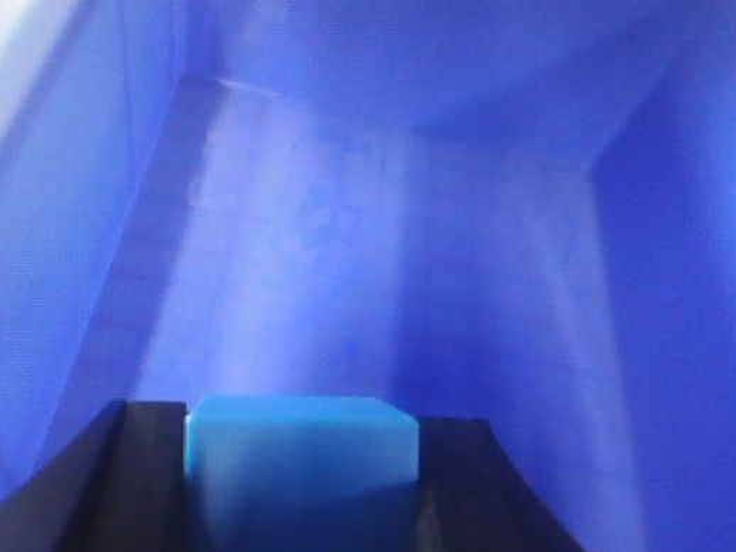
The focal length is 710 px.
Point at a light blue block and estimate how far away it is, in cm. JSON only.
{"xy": [297, 498], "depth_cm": 9.8}
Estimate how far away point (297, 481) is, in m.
0.097
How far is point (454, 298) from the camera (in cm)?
44.2
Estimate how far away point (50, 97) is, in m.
0.270
